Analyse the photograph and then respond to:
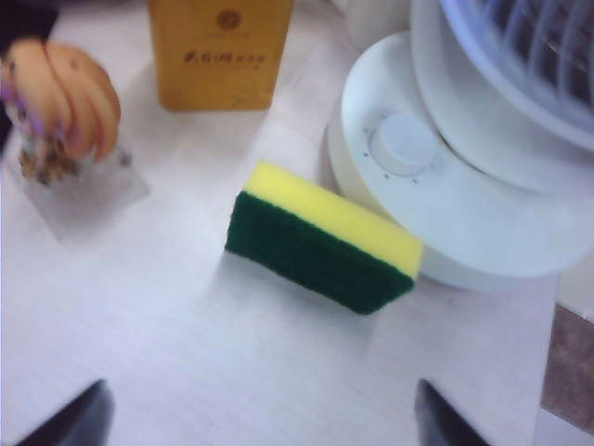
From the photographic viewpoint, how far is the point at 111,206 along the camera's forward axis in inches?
10.44

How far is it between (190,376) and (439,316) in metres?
0.164

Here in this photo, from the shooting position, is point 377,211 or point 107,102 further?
point 377,211

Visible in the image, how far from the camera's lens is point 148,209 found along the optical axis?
27.0 cm

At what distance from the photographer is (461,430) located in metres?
0.080

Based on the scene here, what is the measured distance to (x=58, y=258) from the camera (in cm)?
24.5

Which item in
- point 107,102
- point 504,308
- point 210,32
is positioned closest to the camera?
point 107,102

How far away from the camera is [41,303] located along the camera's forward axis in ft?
0.765

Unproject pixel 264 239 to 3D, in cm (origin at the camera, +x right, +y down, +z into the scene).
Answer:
(-2.2, 1.0, 24.0)

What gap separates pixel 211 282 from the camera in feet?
0.852

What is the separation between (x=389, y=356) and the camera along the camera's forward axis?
0.873ft

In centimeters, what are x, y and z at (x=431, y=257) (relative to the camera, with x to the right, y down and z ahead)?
(7.9, 2.2, 25.8)

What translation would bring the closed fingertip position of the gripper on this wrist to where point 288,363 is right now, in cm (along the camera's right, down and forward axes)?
(0.1, 4.7, 15.4)

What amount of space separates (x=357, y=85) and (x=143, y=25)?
0.598 feet

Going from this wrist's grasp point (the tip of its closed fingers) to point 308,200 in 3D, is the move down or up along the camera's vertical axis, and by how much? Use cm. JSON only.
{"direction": "up", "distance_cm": 4.8}

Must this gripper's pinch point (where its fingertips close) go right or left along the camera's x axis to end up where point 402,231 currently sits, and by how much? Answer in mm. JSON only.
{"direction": "right", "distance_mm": 62}

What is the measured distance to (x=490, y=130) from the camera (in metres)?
0.267

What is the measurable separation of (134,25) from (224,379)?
10.90 inches

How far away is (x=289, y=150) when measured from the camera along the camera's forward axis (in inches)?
12.41

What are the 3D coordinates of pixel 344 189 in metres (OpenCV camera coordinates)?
(0.028, -0.022, 0.280)

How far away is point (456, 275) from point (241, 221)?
13.7 cm

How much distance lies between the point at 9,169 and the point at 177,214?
0.104m

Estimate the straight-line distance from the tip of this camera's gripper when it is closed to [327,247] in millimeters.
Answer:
127

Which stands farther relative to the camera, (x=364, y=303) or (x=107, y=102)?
(x=364, y=303)

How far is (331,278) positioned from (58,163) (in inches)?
6.38

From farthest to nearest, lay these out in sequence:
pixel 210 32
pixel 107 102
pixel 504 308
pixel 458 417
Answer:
pixel 504 308, pixel 210 32, pixel 107 102, pixel 458 417

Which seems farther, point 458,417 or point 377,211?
point 377,211
